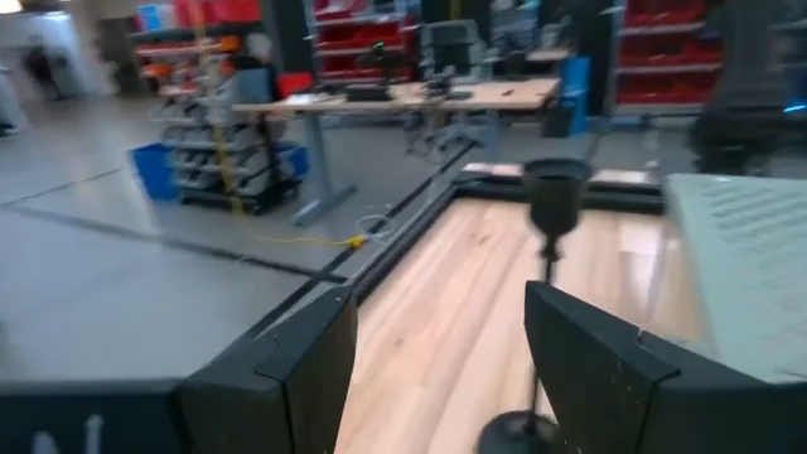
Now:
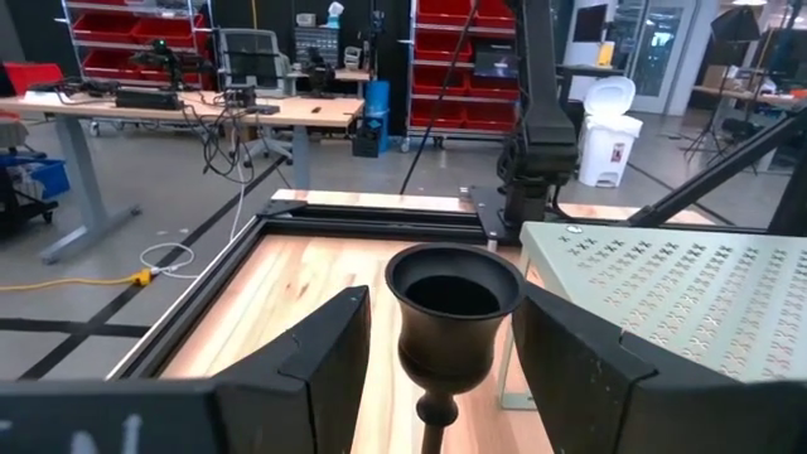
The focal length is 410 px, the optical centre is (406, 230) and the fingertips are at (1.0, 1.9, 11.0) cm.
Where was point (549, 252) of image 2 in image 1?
[686, 202]
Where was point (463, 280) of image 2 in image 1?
[565, 176]
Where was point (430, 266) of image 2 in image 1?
[547, 169]
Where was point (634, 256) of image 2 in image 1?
[782, 204]
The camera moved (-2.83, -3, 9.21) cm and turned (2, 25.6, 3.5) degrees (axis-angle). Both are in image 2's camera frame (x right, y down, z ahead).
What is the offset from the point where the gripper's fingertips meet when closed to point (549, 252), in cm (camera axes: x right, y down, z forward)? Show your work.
Match in image 1: (686, 202)
Lens distortion: small
Corrected for the turn = (686, 202) rotated by (-2, -25.6, -3.5) degrees = (467, 211)
Shift in x = 467 - 549 = -82 px
Pixels from centre = 467 - 406 = 61 px
Depth = (focal length · move right - pixels from centre · move ahead) / shift = (410 · (-2.83) - 61 · 9.21) / (-82) = (-1160.3 - 561.81) / (-82) = -1722.11 / (-82) = 21.0 cm
Right of the camera = (x - centre x) · depth / focal length = (549 - 406) · 21.0 / 410 = 7.3 cm
Down from the camera = (y - centre y) · depth / focal length = (252 - 230) · 21.0 / 410 = 1.1 cm
Offset = (right, down, depth) - fingertips = (7.3, 1.1, 21.0) - (1.0, 1.9, 11.0) = (6.3, -0.8, 10.0) cm
Between the fingers? no
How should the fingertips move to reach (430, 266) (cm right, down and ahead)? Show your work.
Match in image 1: (547, 169)
Lens distortion: small
Corrected for the turn = (547, 169) rotated by (-2, -25.6, -3.5) degrees = (355, 184)
Shift in y = 184 - 266 = -82 px
Pixels from centre = 184 - 230 = -46 px
Depth = (focal length · move down - pixels from centre · move ahead) / shift = (410 · (-3) - (-46) · 9.21) / (-82) = (-1230 - (-423.66)) / (-82) = -806.34 / (-82) = 9.8 cm
Right of the camera = (x - centre x) · depth / focal length = (430 - 406) · 9.8 / 410 = 0.6 cm
Down from the camera = (y - centre y) · depth / focal length = (266 - 230) · 9.8 / 410 = 0.9 cm
Offset = (right, down, depth) - fingertips = (0.6, 0.9, 9.8) - (1.0, 1.9, 11.0) = (-0.4, -1.0, -1.2) cm
Between the fingers? maybe
